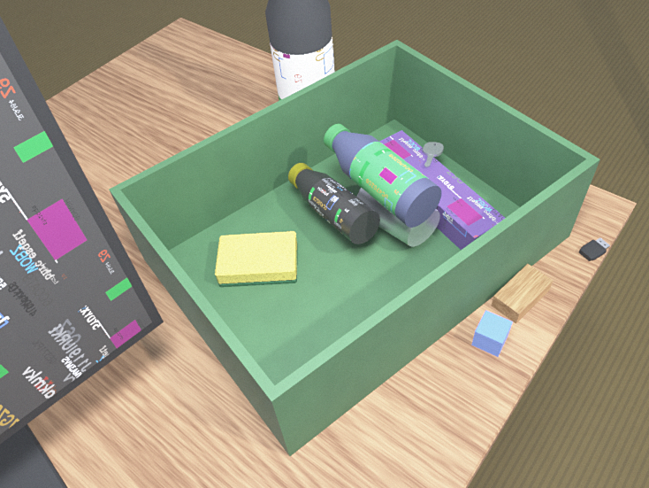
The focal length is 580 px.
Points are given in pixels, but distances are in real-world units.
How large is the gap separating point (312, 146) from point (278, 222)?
0.113 m

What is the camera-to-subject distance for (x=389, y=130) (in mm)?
807

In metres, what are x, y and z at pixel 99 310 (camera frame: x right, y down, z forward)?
(-0.180, 0.053, 0.465)

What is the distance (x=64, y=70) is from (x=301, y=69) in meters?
2.232

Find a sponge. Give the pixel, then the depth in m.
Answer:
[256, 259], 0.646 m

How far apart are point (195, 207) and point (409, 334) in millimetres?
299

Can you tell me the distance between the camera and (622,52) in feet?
7.706

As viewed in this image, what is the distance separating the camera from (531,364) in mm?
575

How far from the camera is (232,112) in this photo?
0.862 m

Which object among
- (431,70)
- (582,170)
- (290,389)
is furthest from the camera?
(431,70)

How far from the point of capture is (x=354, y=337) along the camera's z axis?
47.1 centimetres

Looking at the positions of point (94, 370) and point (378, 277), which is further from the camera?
point (378, 277)

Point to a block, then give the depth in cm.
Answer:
(522,293), 60.5 cm

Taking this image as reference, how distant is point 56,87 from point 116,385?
2246mm

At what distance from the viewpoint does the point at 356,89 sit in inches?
28.88

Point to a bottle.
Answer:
[335,204]

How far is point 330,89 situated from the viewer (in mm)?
705

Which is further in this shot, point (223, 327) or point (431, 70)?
point (431, 70)

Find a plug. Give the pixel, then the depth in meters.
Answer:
[593,249], 0.648 meters

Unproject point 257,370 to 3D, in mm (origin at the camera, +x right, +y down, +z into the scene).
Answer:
(-53, 100, 459)

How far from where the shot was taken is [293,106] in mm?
683
